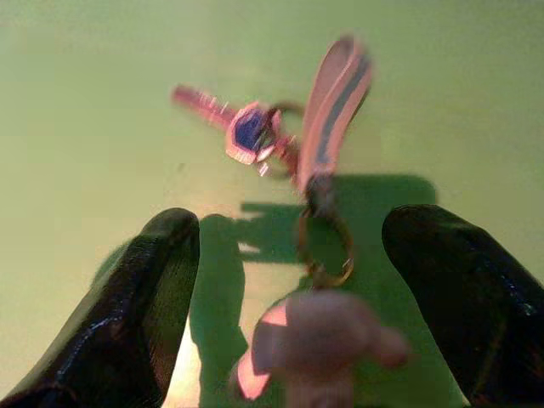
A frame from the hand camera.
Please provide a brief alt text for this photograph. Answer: Key on a keychain between gripper fingers
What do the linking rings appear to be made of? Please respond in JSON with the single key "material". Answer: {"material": "metal"}
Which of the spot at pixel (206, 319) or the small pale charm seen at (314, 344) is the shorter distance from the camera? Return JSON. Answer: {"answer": "small pale charm seen at (314, 344)"}
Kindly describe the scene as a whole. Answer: A key with a blue head lies on a plain green surface, joined by rings to a pale strap with a dark stripe and a blurry, pale pinkish charm. Two black gripper fingers extend into view from the lower left and lower right. The lighting casts distinct dark green shadows across the surface.
